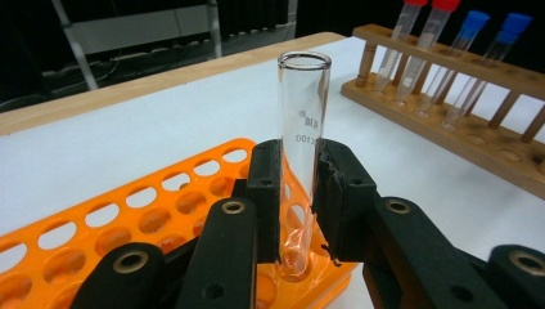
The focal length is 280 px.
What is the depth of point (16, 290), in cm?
13.1
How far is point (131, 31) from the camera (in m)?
1.461
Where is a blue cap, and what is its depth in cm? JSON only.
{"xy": [517, 21], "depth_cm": 22.5}
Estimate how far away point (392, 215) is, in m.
0.069
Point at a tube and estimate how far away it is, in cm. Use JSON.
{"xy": [303, 66], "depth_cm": 6.5}
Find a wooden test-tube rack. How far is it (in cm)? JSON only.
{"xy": [505, 151], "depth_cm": 27.1}
